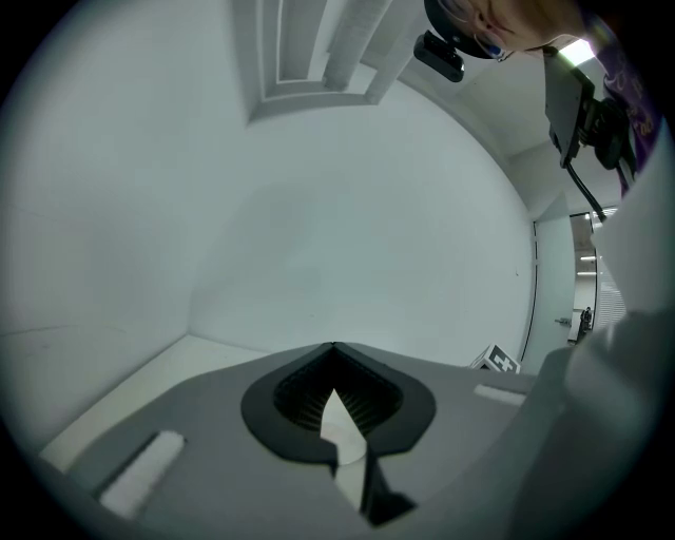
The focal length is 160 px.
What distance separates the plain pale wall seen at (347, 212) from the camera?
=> 22.0 inches
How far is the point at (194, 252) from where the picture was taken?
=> 16.4 inches
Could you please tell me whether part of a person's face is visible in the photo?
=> Yes, at the top right.
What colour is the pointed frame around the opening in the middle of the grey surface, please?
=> The pointed frame is black.
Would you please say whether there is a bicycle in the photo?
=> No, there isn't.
